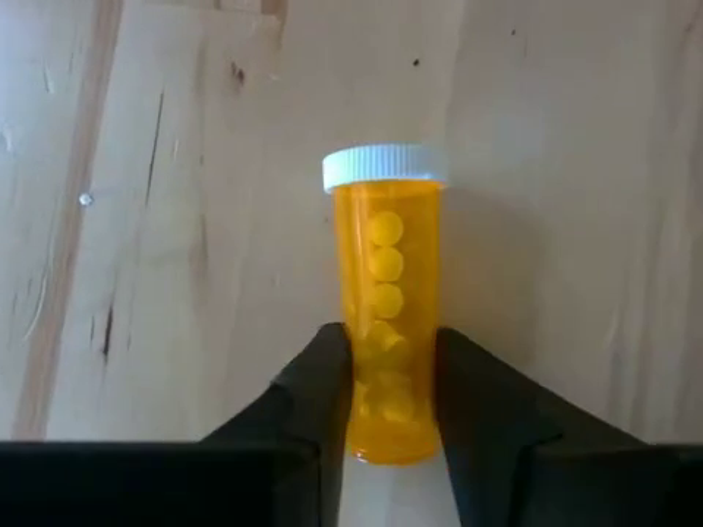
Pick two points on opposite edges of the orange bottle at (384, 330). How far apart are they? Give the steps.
Physical size ≈ 6.4 cm
Edge pixels: (384, 145), (384, 463)
Size in pixels = 463 - 145 = 318 px
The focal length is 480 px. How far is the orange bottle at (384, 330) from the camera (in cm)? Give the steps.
Depth = focal length × physical size / size in pixels = 480 × 6.4 / 318 = 9.7 cm
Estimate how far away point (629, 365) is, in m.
0.11
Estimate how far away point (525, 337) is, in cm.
10.8
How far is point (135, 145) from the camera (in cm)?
11.5
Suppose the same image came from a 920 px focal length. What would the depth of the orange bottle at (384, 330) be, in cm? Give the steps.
Depth = focal length × physical size / size in pixels = 920 × 6.4 / 318 = 18.5 cm
